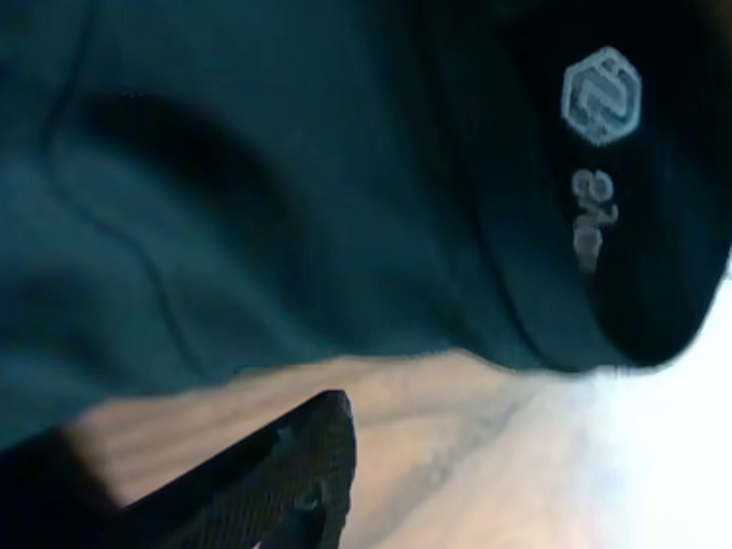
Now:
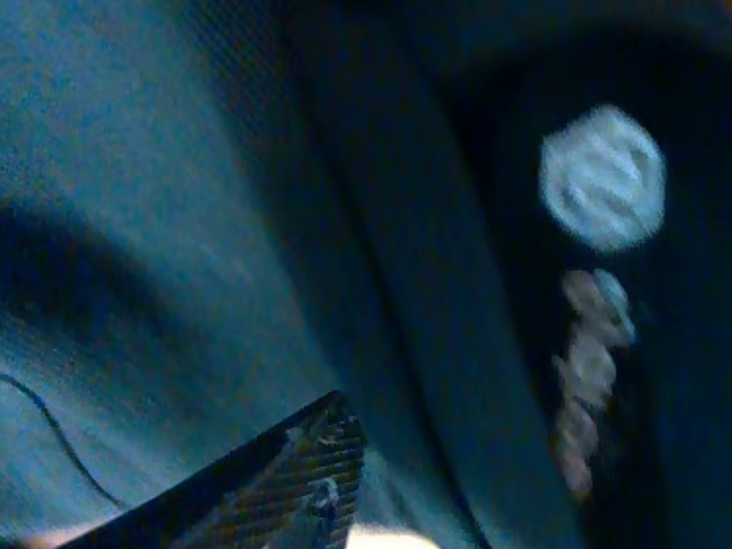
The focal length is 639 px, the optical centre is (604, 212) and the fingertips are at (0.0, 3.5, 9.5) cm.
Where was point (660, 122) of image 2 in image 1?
[638, 59]
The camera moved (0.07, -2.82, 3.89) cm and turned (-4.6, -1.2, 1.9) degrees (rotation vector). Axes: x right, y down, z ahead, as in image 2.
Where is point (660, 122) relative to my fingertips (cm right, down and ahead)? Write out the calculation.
Match in image 1: (638, 59)
Lens distortion: small
With the camera's turn undone = (638, 59) rotated by (4.6, 1.2, -1.9) degrees = (646, 2)
Parallax in y = 2 - 122 = -120 px
Pixels from centre = 2 - 212 = -210 px
Depth = (focal length × move down - pixels from centre × move ahead) / parallax = (639 × (-2.82) - (-210) × 3.89) / (-120) = (-1801.98 - (-816.9)) / (-120) = -985.08 / (-120) = 8.2 cm
Right of the camera = (x - centre x) × depth / focal length = (660 - 604) × 8.2 / 639 = 0.7 cm
Down from the camera = (y - centre y) × depth / focal length = (122 - 212) × 8.2 / 639 = -1.2 cm
Offset = (right, down, depth) - fingertips = (0.7, -1.2, 8.2) - (0.0, 3.5, 9.5) = (0.7, -4.7, -1.3) cm
Between the fingers? no
